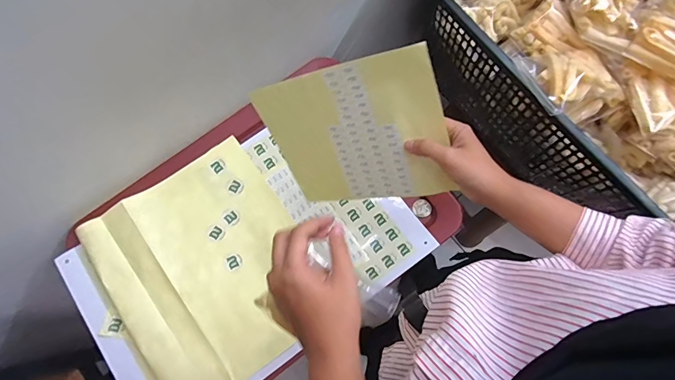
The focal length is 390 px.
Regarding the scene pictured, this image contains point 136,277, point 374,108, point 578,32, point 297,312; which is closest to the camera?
point 297,312

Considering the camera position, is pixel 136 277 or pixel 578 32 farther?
pixel 136 277

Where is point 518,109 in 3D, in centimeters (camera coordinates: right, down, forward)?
(27.2, -12.2, 57.6)

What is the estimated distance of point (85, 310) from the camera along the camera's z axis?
0.594m

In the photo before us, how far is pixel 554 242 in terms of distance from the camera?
14.40 inches

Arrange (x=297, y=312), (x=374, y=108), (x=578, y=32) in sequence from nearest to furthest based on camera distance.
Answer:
(x=297, y=312) < (x=374, y=108) < (x=578, y=32)

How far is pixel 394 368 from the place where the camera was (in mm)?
397

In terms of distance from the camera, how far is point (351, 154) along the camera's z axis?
1.498 feet

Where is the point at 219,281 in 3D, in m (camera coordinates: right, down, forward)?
(-0.176, 0.137, 0.596)

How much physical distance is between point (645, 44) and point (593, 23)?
0.070m

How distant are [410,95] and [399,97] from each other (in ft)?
0.039

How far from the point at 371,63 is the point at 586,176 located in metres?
0.374

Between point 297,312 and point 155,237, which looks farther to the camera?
point 155,237

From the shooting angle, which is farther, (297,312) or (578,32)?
(578,32)

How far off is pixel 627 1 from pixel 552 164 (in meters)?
0.238

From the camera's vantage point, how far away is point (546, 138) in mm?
559

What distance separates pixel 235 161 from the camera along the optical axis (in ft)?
2.110

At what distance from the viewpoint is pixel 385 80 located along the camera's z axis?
39.0cm

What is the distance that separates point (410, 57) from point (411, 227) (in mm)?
306

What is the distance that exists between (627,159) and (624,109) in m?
0.082

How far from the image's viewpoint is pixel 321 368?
11.94 inches

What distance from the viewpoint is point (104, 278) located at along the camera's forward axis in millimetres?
596

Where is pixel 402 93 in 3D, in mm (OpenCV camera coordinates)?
(66, -97, 392)
